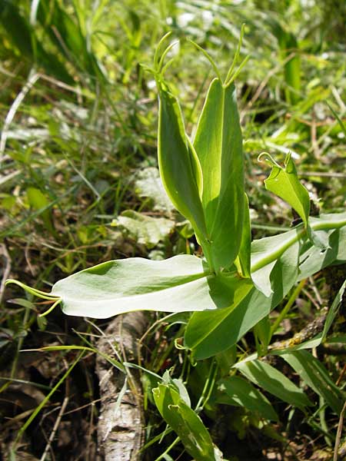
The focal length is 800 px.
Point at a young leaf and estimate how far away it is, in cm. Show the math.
Pixel: (147, 288)
Opposite edges: (51, 291), (250, 283)
Apparent size = sqrt((250 - 51)^2 + (291 - 283)^2) = 199 px
Physical size ≈ 9.0 cm
Distance = focal length * physical size / apparent size = 800 * 9.0 / 199 = 36.2 cm
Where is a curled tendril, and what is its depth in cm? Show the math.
Pixel: (38, 294)
Opposite edges: (8, 279), (57, 305)
Apparent size = sqrt((57 - 8)^2 + (305 - 279)^2) = 55 px
Physical size ≈ 2.5 cm
Distance = focal length * physical size / apparent size = 800 * 2.5 / 55 = 36.4 cm
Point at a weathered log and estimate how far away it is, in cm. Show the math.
Pixel: (121, 390)
Opposite edges: (119, 459), (122, 315)
Apparent size = sqrt((122 - 119)^2 + (459 - 315)^2) = 144 px
Physical size ≈ 7.5 cm
Distance = focal length * physical size / apparent size = 800 * 7.5 / 144 = 41.7 cm
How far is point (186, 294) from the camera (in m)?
0.36
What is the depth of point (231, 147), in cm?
35.3
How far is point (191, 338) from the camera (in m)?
0.37
